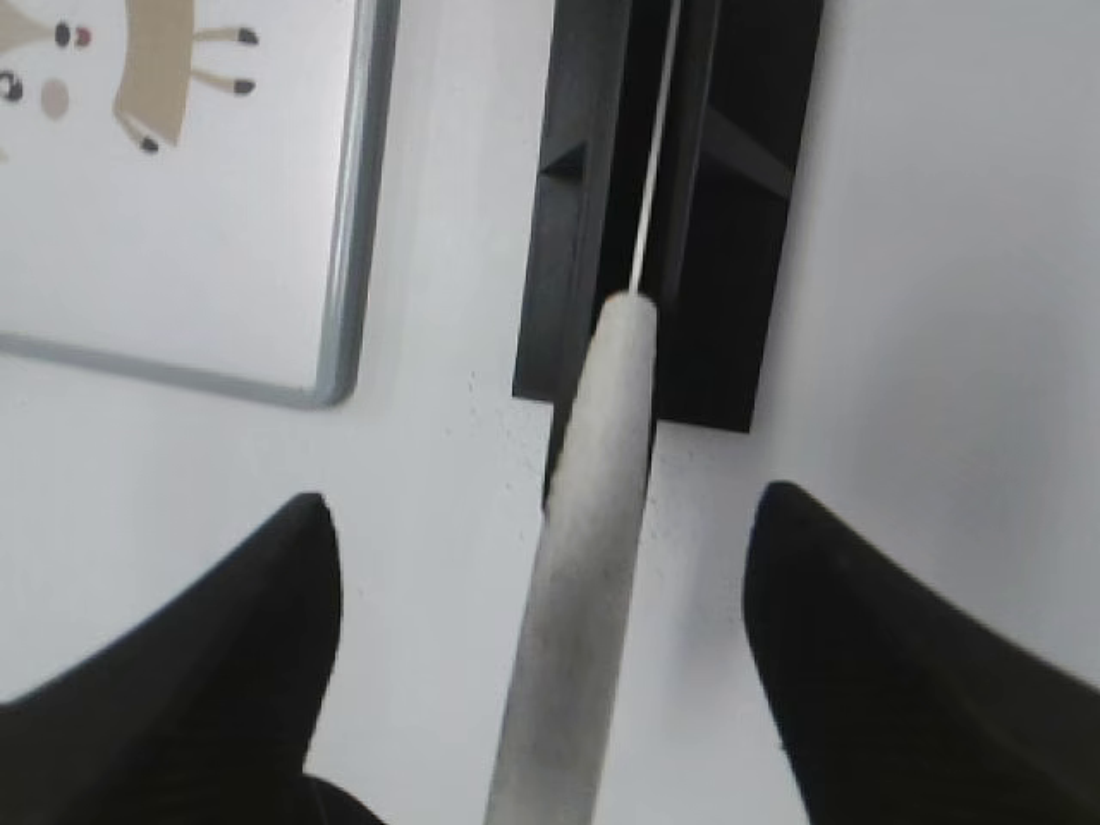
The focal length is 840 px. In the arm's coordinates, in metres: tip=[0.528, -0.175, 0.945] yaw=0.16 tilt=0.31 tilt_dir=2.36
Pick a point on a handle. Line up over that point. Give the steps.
Handle: pixel (593, 550)
Going straight down, the gripper lands at: (558, 528)
Error right in the image: about 0.006 m
Error up in the image: about -0.003 m
Image right, in the arm's axes = (cos(yaw), sin(yaw)) = (cos(0.16), sin(0.16)) = (0.987, 0.159)
Image up, in the arm's axes = (-sin(yaw), cos(yaw)) = (-0.159, 0.987)
Move = error right * image right + error up * image up = 0.006 * (0.987, 0.159) + (-0.003) * (-0.159, 0.987) = (0.006, -0.002) m
Goal = tip + move = (0.528, -0.175) + (0.006, -0.002) = (0.534, -0.177) m
Length of the move = sqrt(0.006^2 + (-0.002)^2) = 0.006 m
Lined up before moving (within 0.02 m)? 0.006 < 0.02, so yes
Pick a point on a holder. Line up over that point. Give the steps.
Holder: pixel (731, 207)
Going straight down, the gripper lands at: (558, 528)
Error right in the image: about 0.031 m
Error up in the image: about 0.054 m
Image right, in the arm's axes = (cos(yaw), sin(yaw)) = (cos(0.16), sin(0.16)) = (0.987, 0.159)
Image up, in the arm's axes = (-sin(yaw), cos(yaw)) = (-0.159, 0.987)
Move = error right * image right + error up * image up = 0.031 * (0.987, 0.159) + 0.054 * (-0.159, 0.987) = (0.022, 0.058) m
Goal = tip + move = (0.528, -0.175) + (0.022, 0.058) = (0.550, -0.117) m
Length of the move = sqrt(0.022^2 + 0.058^2) = 0.062 m
Lined up before moving (within 0.02 m)? 0.062 >= 0.02, so no
